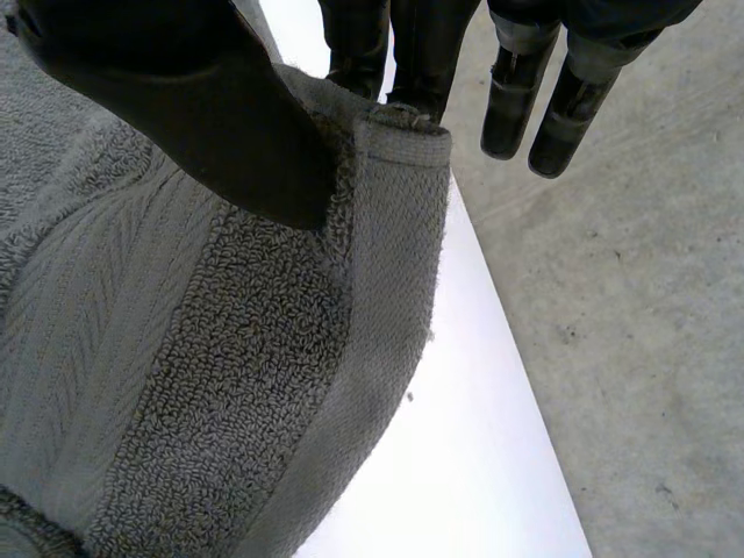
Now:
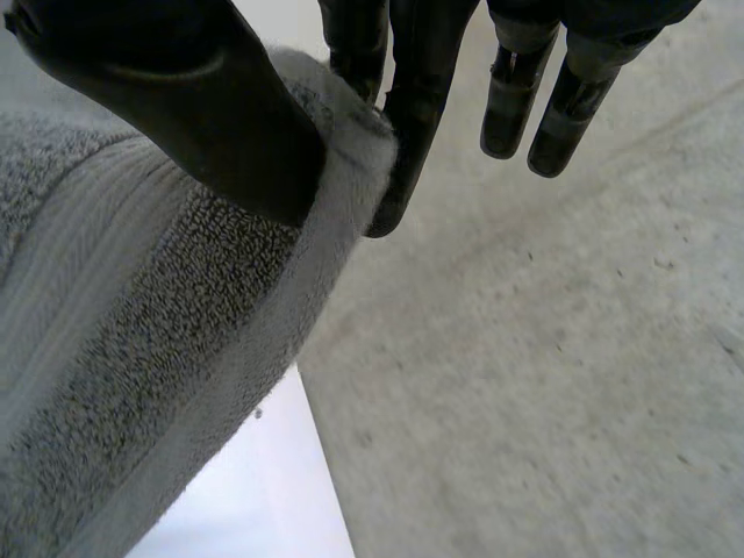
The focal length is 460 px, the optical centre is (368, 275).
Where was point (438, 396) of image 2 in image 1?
[675, 294]
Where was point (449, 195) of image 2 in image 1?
[708, 19]
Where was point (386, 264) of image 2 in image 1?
[601, 126]
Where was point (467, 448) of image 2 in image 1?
[716, 358]
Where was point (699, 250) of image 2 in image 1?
out of view
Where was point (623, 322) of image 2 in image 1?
out of view
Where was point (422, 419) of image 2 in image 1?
[649, 319]
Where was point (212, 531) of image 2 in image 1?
[443, 443]
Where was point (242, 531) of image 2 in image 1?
[467, 440]
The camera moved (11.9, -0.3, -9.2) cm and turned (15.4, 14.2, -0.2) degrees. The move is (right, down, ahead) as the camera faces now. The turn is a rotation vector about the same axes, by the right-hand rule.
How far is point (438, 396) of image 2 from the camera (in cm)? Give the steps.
Same point in image 1: (675, 294)
Lens distortion: small
Corrected for the turn = (675, 294) rotated by (-15.4, -14.2, 0.2) degrees = (540, 413)
Shift in x = 540 − 438 = 102 px
Pixels from centre = 540 − 368 = 172 px
Depth = (focal length × move right − pixels from centre × move ahead) / shift = (460 × 11.9 − 172 × (-9.2)) / 102 = (5474 − (-1582.4)) / 102 = 7056.4 / 102 = 69.2 cm
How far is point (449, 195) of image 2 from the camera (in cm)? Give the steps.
Same point in image 1: (708, 19)
Lens distortion: small
Corrected for the turn = (708, 19) rotated by (-15.4, -14.2, 0.2) degrees = (535, 185)
Shift in x = 535 − 449 = 86 px
Pixels from centre = 535 − 368 = 167 px
Depth = (focal length × move right − pixels from centre × move ahead) / shift = (460 × 11.9 − 167 × (-9.2)) / 86 = (5474 − (-1536.4)) / 86 = 7010.4 / 86 = 81.5 cm
